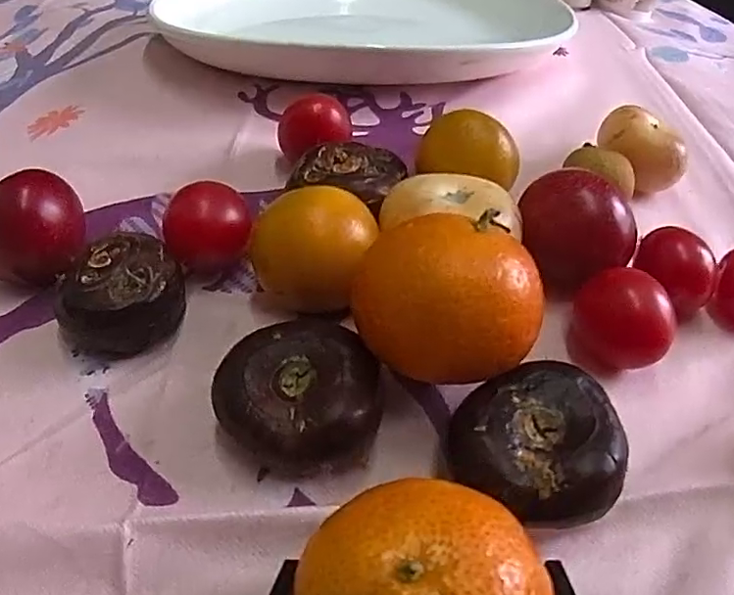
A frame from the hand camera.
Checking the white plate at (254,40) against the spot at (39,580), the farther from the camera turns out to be the white plate at (254,40).
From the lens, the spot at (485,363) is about 134 millimeters away.
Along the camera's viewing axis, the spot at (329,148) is 208 millimeters out.
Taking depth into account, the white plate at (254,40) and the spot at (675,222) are 197 millimeters apart.
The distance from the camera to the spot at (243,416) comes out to 132 millimeters.
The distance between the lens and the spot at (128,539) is 124 millimeters.
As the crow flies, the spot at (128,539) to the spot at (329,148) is 142 millimeters.
